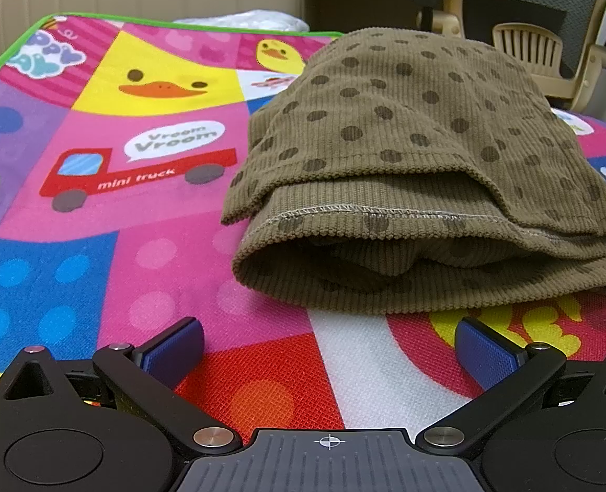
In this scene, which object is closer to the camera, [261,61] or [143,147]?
[143,147]

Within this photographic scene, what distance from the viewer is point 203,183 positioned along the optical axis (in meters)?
0.25

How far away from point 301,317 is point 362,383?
4.0cm

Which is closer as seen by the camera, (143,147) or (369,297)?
(369,297)

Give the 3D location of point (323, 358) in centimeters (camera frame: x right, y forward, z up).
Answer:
(0.7, 14.5, -4.3)

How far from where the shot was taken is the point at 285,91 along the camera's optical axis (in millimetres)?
219

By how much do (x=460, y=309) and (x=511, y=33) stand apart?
0.90 metres

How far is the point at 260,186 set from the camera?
0.17 meters

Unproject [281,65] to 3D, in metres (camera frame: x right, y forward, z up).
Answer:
(-0.038, 0.586, 0.292)

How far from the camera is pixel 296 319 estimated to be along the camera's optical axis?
16.1cm

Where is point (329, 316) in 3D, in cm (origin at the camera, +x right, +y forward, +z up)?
(1.1, 16.2, -3.0)

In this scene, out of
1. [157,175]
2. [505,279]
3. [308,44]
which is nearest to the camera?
[505,279]

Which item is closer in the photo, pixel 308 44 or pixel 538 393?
pixel 538 393

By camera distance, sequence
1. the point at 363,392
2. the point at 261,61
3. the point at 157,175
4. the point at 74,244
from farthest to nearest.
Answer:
the point at 261,61, the point at 157,175, the point at 74,244, the point at 363,392

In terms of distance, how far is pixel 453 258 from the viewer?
0.16 meters

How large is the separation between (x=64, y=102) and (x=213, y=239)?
278 millimetres

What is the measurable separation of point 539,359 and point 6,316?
0.22 meters

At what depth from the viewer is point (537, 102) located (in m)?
0.23

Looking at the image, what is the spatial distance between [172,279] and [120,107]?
0.897 ft

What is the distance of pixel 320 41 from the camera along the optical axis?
27.27 inches

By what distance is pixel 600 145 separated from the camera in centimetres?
28.6

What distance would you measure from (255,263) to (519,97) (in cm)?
21.2

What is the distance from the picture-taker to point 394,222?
0.14m
